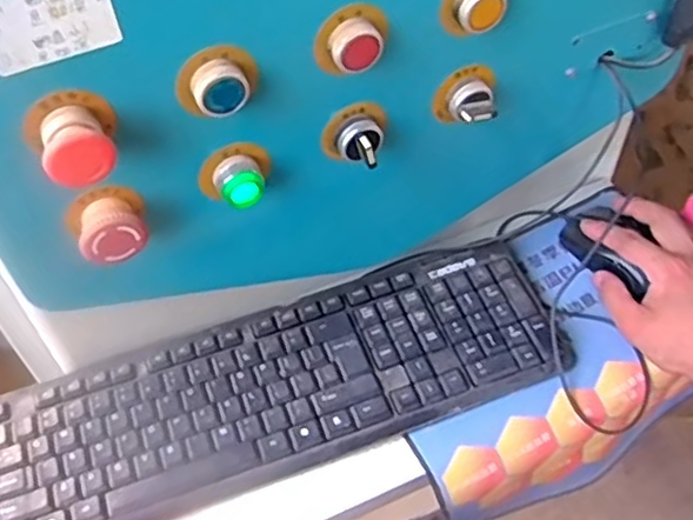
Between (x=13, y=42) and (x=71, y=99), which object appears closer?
(x=13, y=42)

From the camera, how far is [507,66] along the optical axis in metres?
0.587

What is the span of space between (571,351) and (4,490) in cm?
43.4

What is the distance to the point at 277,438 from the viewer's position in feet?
1.816

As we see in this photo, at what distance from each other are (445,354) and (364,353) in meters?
0.063

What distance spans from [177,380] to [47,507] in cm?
12.4

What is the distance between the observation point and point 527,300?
62.6cm

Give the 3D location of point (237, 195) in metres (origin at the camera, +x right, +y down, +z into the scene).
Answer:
(-0.066, -0.039, 0.457)

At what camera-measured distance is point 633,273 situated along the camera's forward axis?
62.9 centimetres

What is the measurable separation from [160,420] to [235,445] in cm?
6.2

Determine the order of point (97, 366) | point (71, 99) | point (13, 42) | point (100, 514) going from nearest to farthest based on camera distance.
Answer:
point (13, 42), point (71, 99), point (100, 514), point (97, 366)

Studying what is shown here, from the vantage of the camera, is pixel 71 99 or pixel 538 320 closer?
pixel 71 99

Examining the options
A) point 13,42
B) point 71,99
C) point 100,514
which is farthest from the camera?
point 100,514

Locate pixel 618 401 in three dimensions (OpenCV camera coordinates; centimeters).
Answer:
(21.1, 11.0, 60.4)

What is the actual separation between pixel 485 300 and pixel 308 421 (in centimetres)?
17.5

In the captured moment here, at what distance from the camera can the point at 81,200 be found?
43.2 centimetres

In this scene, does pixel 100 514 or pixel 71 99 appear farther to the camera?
pixel 100 514

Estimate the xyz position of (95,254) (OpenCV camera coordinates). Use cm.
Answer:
(-14.4, -0.3, 43.3)

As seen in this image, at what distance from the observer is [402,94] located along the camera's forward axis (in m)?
0.615

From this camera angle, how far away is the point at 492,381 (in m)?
0.585

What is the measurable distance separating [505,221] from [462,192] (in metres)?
0.065

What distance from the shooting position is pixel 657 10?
0.530 m

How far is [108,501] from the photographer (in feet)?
1.755
